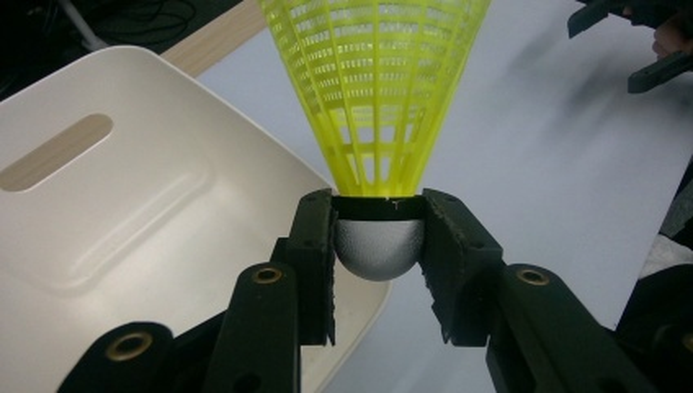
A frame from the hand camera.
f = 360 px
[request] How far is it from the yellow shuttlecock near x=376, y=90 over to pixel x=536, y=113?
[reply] 40.3 cm
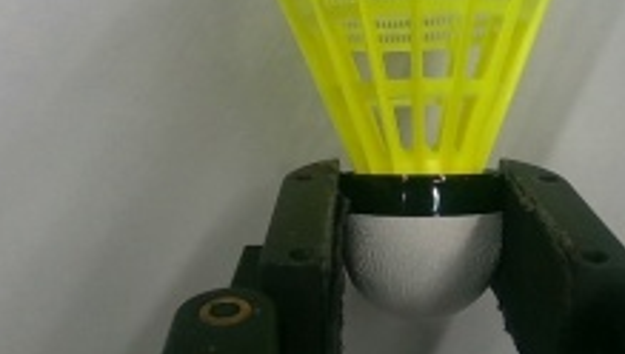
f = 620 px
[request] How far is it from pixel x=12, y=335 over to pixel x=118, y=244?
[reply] 2.7 cm
